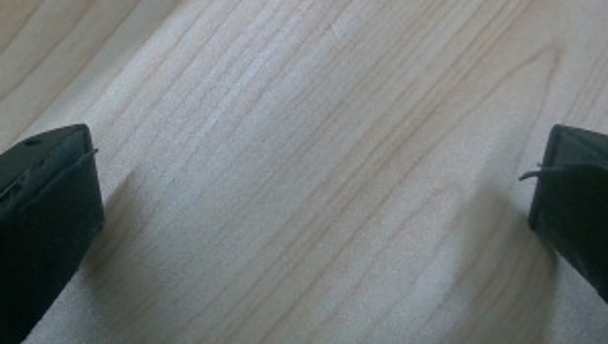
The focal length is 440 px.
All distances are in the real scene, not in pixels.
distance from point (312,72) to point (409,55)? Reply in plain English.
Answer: About 2.5 cm apart.
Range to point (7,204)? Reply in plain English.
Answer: Close to 6.0 cm.
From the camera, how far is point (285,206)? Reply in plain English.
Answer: Roughly 9.7 cm from the viewpoint.
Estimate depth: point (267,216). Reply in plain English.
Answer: I'd say 9.6 cm.
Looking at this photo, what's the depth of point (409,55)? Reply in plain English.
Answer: It's about 11.1 cm away.
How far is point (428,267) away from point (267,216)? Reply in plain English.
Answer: 3.5 cm or so.
